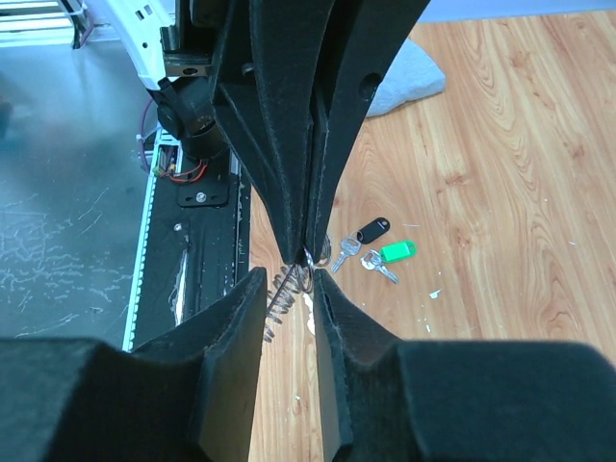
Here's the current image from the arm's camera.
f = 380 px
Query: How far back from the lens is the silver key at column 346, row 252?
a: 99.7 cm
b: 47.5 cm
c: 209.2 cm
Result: b
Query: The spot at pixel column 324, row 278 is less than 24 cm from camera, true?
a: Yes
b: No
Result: a
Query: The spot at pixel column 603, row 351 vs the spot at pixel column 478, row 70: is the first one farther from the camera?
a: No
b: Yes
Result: a
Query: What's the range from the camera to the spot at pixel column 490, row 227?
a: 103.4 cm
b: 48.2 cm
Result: b
